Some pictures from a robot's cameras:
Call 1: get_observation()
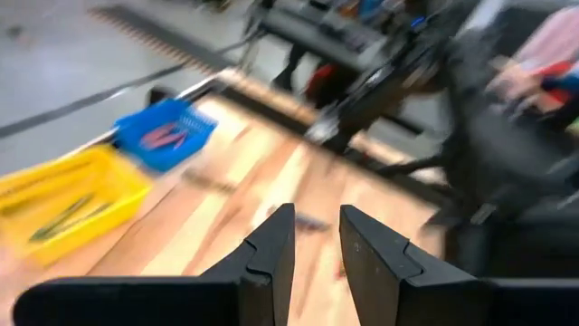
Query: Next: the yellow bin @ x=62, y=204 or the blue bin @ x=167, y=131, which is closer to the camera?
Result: the yellow bin
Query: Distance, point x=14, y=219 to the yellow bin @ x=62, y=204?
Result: approximately 0.05 m
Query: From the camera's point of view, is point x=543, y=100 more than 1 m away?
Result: yes
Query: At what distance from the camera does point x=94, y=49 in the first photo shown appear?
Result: approximately 2.32 m
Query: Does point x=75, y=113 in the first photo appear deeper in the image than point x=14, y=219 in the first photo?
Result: yes
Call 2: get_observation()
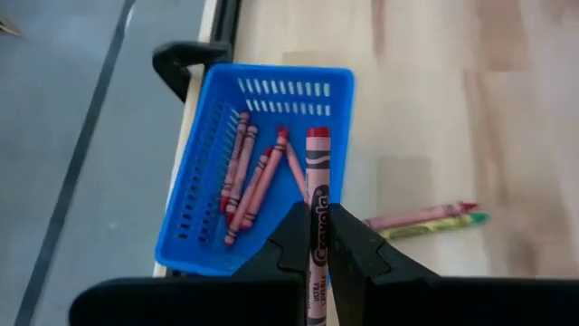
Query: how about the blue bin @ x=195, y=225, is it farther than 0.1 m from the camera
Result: yes
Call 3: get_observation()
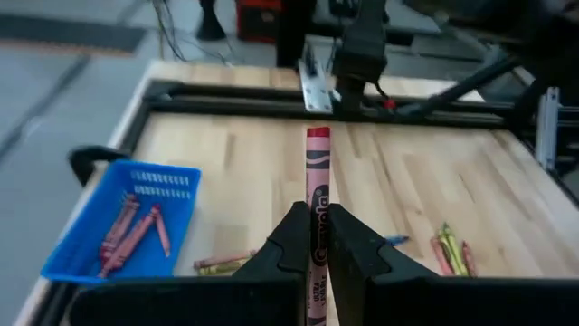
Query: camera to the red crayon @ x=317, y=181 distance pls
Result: approximately 0.10 m
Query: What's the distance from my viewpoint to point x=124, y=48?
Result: approximately 2.27 m
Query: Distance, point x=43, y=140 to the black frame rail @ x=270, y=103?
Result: approximately 1.63 m
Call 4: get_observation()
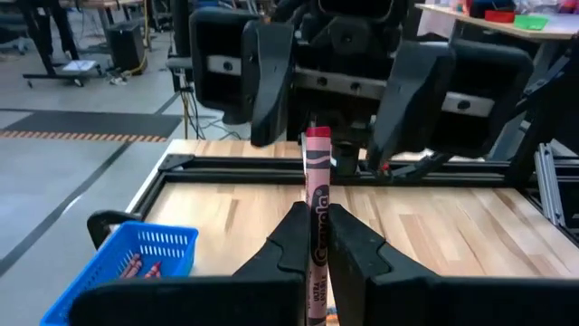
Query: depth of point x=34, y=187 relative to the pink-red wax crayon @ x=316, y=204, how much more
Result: approximately 1.80 m
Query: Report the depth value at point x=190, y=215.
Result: approximately 0.52 m
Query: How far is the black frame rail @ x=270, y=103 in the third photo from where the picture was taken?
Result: approximately 0.56 m
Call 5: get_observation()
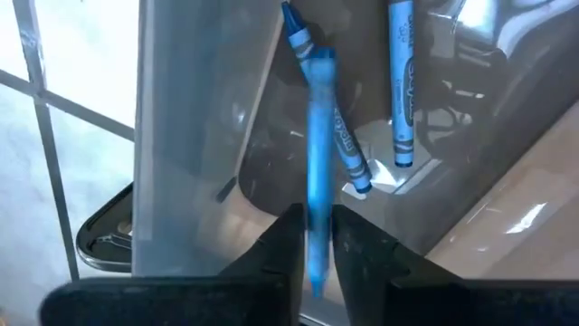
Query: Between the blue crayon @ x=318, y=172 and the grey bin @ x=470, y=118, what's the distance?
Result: approximately 0.08 m
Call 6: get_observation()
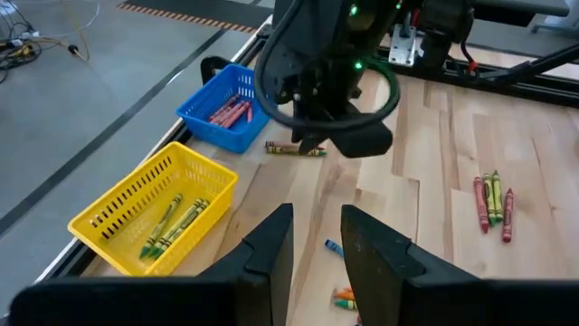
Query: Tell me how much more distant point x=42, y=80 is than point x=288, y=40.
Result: approximately 1.77 m
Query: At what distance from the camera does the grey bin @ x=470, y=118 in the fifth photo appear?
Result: approximately 0.13 m
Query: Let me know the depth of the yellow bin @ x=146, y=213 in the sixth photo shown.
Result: approximately 0.37 m
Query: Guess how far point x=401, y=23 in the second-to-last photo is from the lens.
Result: approximately 0.11 m
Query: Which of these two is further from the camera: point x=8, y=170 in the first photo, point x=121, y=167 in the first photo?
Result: point x=8, y=170 in the first photo
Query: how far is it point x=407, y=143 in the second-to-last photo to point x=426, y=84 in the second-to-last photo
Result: approximately 0.03 m
